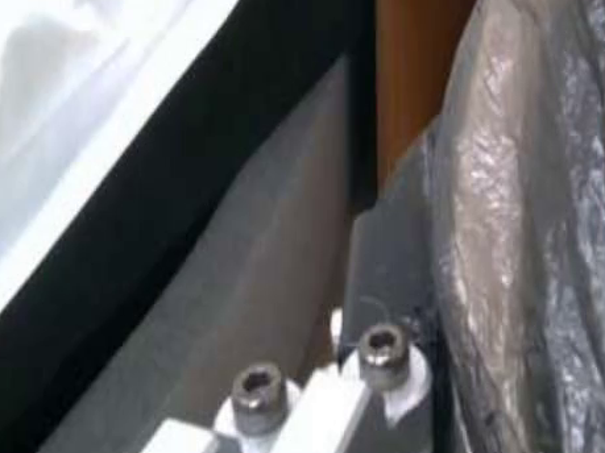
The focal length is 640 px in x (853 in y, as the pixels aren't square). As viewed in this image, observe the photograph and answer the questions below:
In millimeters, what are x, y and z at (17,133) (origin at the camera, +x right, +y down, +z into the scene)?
(-91, -23, 226)

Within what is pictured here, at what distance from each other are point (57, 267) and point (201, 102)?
129 millimetres

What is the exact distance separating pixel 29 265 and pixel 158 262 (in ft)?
0.753

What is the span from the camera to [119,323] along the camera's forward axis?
0.454 m

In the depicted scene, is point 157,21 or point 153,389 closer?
point 157,21

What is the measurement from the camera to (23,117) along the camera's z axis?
0.738ft

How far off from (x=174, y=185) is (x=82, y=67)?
0.238m

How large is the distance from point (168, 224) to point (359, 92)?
29.5 centimetres

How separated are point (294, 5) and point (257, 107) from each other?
0.230 feet

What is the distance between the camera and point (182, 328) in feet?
1.495

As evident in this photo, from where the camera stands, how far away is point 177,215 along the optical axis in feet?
1.577

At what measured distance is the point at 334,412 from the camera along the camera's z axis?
8.7 centimetres

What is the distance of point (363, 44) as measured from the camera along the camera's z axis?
2.225 ft

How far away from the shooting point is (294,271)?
1.921 feet

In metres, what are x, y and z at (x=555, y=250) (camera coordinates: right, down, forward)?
(0.038, 0.003, 0.094)

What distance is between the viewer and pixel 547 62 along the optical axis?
10.4 centimetres

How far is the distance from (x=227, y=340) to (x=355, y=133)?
301mm

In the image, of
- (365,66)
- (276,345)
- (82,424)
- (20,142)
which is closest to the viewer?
(20,142)

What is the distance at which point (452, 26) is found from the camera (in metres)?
0.747

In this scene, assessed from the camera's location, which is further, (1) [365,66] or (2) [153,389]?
(1) [365,66]

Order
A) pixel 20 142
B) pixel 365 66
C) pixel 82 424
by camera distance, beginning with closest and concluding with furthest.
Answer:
pixel 20 142 → pixel 82 424 → pixel 365 66

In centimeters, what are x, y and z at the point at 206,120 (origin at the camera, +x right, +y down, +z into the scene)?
(-6.7, -5.8, 48.3)
